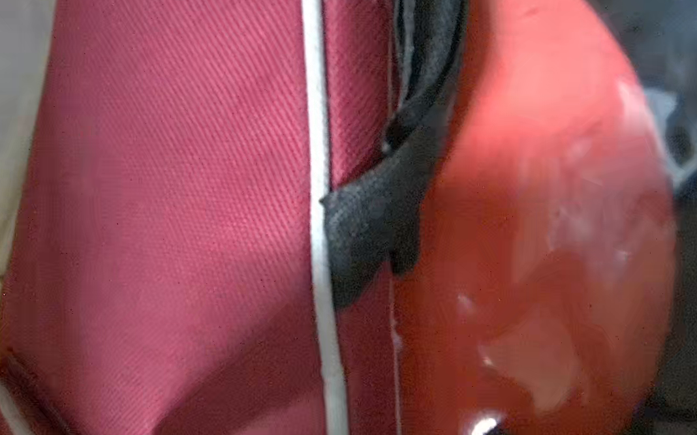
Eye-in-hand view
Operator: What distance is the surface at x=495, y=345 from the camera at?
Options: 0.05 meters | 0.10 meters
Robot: 0.10 meters
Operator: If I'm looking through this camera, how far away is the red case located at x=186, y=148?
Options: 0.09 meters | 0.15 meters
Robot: 0.09 meters
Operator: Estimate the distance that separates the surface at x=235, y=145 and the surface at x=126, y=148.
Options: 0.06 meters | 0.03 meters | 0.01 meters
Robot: 0.03 meters
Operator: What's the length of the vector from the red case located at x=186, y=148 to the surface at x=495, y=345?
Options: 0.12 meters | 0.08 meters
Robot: 0.08 meters
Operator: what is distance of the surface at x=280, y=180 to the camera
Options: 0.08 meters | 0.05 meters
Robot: 0.08 meters
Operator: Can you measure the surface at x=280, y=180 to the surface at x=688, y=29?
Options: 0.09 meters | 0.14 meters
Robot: 0.09 meters
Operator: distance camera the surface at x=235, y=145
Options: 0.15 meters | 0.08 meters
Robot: 0.08 meters
